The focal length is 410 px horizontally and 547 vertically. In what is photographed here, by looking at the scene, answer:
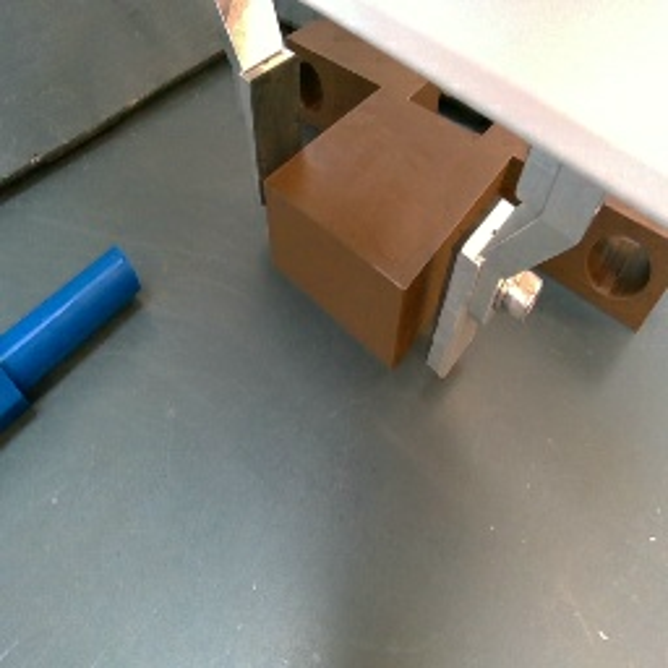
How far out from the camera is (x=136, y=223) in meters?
0.179

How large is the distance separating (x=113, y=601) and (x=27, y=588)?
0.024 m

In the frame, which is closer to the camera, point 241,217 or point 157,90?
point 241,217

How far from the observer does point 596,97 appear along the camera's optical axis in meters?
0.059

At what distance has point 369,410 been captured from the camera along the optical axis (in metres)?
0.132

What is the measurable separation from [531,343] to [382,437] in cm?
6.3

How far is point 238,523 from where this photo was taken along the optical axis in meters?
0.115

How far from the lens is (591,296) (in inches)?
6.04

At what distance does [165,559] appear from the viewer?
0.361ft

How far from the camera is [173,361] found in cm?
14.3

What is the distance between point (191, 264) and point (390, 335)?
3.36 inches

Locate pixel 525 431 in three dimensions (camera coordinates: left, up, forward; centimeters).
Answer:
(-6.3, -2.3, 12.9)

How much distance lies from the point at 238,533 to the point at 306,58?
0.167 metres

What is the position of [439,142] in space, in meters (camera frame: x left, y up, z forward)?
(-0.043, 0.055, 0.153)

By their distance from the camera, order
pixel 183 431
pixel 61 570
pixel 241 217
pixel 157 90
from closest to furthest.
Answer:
pixel 61 570, pixel 183 431, pixel 241 217, pixel 157 90

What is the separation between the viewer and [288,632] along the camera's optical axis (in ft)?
0.333

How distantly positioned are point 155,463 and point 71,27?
0.178 meters

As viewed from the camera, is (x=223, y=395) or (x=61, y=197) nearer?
(x=223, y=395)

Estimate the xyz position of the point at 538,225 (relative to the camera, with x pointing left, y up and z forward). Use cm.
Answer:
(-5.0, 2.0, 9.5)

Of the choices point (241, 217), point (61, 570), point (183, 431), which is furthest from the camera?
point (241, 217)

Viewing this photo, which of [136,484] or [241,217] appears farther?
[241,217]

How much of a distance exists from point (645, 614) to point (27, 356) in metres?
0.183

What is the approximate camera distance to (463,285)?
0.115 meters
